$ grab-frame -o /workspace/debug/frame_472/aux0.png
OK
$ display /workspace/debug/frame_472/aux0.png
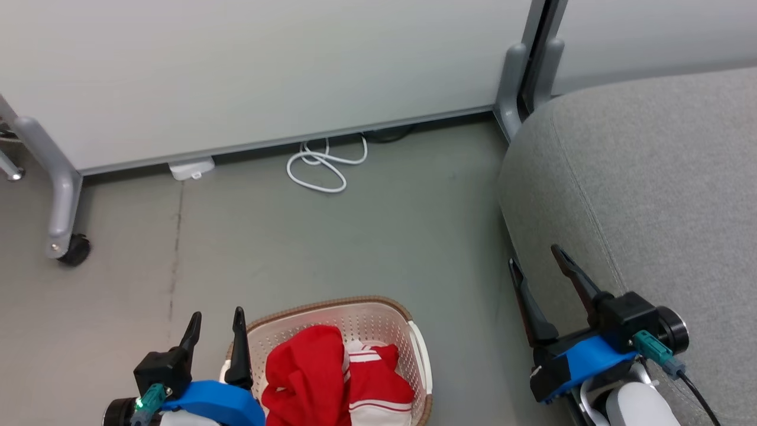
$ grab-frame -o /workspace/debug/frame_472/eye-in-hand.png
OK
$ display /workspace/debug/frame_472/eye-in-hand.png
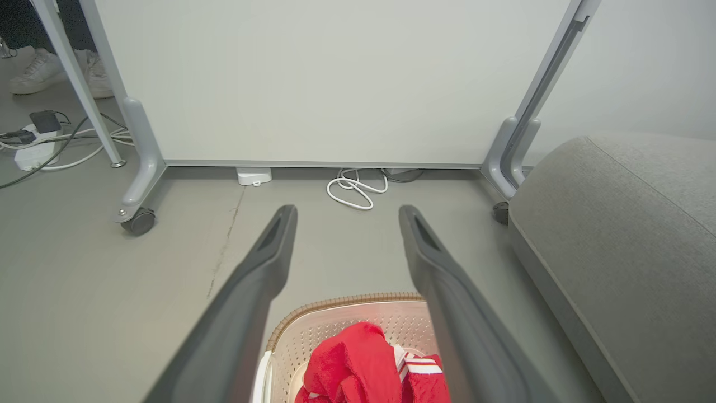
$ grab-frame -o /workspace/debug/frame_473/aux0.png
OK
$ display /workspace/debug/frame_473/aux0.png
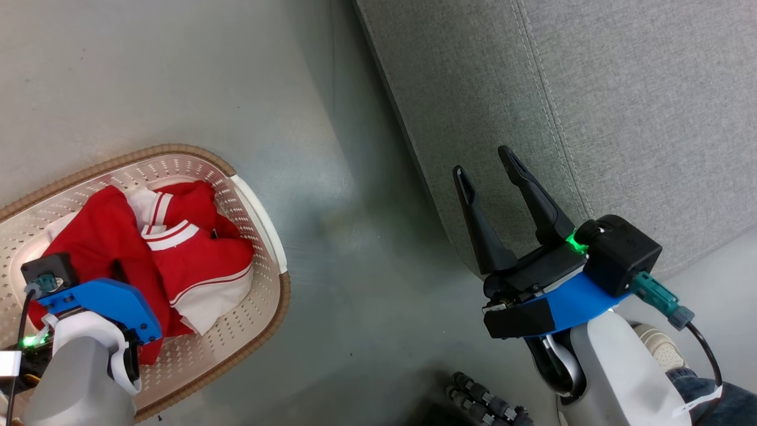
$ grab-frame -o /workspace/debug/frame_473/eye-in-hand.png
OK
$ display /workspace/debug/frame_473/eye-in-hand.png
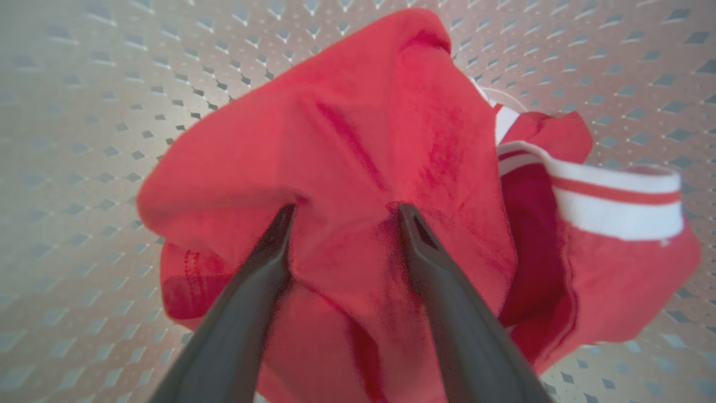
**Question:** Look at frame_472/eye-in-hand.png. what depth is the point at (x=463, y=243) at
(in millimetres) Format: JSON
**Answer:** {"value_mm": 697}

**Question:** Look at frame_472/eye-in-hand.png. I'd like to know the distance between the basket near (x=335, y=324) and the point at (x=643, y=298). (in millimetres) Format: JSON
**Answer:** {"value_mm": 421}

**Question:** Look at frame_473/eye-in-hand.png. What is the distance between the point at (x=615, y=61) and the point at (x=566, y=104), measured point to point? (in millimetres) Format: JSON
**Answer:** {"value_mm": 37}

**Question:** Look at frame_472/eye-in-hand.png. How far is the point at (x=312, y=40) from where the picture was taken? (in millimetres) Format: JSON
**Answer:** {"value_mm": 562}

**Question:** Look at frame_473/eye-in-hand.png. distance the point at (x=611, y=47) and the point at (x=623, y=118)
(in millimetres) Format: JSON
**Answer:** {"value_mm": 41}

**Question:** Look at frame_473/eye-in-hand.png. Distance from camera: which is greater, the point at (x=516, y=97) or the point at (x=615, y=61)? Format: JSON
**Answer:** {"value": "point at (x=516, y=97)"}

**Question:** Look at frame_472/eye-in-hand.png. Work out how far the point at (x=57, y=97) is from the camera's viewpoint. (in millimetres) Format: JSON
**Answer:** {"value_mm": 1083}

